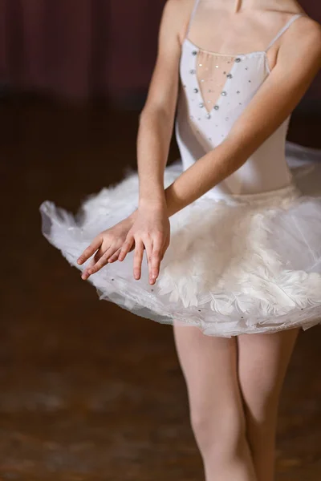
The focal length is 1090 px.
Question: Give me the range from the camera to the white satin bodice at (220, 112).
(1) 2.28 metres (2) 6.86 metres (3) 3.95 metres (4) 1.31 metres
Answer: 1

